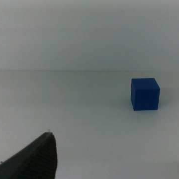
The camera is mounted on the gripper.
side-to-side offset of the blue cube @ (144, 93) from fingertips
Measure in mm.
My estimate is 54 millimetres right.

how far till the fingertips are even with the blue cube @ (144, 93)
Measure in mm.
320 millimetres.

